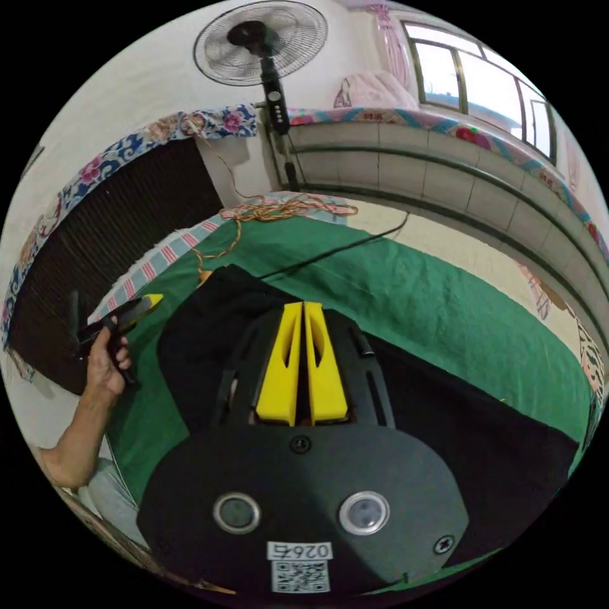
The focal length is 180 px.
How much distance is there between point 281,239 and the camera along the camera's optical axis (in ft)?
1.32

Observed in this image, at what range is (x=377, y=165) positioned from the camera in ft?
2.10

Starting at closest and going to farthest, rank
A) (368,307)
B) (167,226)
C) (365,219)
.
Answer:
(368,307) → (365,219) → (167,226)

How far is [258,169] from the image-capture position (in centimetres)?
86.9

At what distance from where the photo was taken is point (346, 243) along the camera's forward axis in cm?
34.9

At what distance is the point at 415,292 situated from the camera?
10.00 inches

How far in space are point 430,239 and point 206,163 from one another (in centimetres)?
91.8

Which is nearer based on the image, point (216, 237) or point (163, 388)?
point (163, 388)

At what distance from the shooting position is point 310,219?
442mm

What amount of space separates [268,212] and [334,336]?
1.763ft

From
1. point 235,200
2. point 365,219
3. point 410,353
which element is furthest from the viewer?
point 235,200

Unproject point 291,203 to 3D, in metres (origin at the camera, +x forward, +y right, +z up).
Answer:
(0.528, -0.048, 0.344)

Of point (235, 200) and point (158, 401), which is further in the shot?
point (235, 200)

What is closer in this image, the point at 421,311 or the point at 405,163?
the point at 421,311

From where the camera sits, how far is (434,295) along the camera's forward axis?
0.797ft

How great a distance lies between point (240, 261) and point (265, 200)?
0.39 meters

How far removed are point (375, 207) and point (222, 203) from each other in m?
0.70

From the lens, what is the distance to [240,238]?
452mm

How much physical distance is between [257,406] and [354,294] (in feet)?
0.83

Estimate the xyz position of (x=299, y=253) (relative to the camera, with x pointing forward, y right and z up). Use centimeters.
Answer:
(35.7, -1.3, 11.2)

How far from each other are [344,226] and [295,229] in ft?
0.40

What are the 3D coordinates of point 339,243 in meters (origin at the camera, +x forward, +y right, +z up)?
(0.353, 0.071, 0.134)

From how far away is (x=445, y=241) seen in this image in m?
0.33
